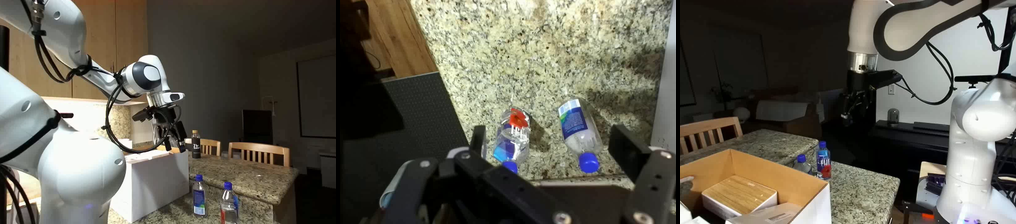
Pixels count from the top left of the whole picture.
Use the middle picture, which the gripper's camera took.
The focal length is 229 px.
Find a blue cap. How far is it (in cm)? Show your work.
Location: (589, 162)
Endpoints: (588, 152), (589, 173)
Span in pixels = √((589 - 588)² + (173 - 152)²) = 21 px
Physical span ≈ 3.5 cm
Depth = focal length × physical span / span in pixels = 229 × 3.5 / 21 = 38.2 cm
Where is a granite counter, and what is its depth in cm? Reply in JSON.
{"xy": [524, 45], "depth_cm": 46.0}
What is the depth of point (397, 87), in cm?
154.8
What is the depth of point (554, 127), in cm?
56.7
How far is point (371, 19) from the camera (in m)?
1.317
